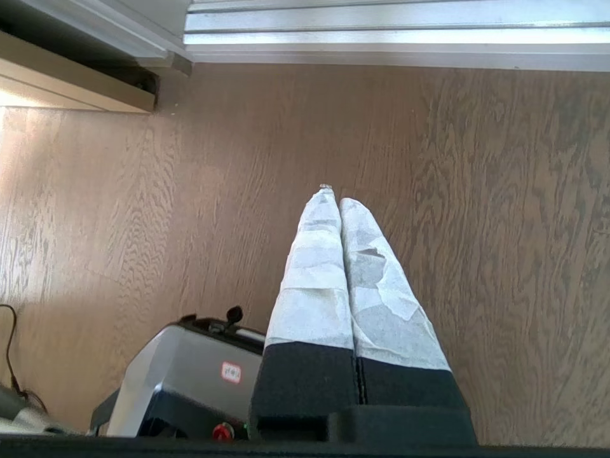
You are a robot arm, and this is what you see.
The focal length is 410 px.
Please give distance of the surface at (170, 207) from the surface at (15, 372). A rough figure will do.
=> 783 millimeters
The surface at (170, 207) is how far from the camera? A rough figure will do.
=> 934 millimeters
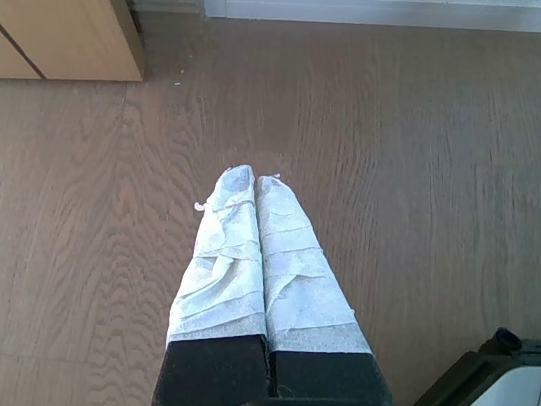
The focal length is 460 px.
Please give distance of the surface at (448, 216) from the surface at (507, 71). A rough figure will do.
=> 252 millimeters
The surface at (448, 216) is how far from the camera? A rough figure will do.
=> 693 millimeters
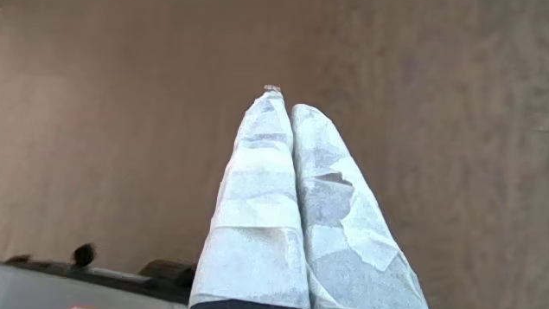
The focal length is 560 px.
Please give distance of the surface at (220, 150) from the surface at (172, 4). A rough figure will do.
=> 237 millimeters
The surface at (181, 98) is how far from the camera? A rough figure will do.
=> 807 millimeters
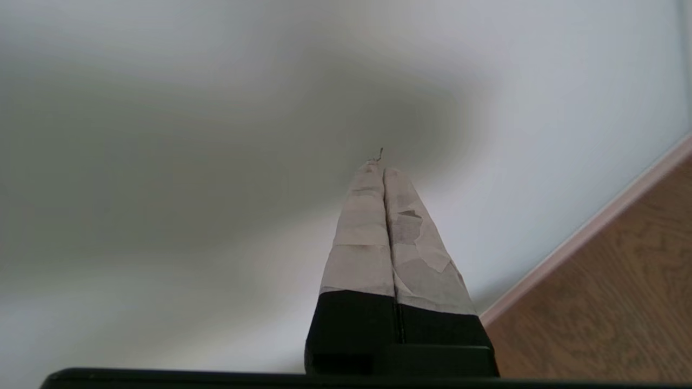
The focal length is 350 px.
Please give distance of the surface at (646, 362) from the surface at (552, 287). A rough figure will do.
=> 154 millimeters
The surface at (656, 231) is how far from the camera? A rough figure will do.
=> 518 millimeters
